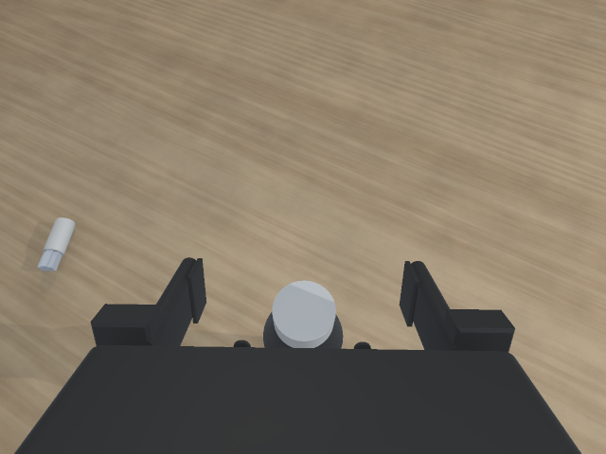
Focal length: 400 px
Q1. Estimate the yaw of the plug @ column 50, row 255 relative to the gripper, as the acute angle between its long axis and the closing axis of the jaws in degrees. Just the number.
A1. 90

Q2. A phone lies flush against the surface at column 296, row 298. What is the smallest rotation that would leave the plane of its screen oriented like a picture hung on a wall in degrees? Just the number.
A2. 90

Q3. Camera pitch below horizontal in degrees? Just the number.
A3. 57

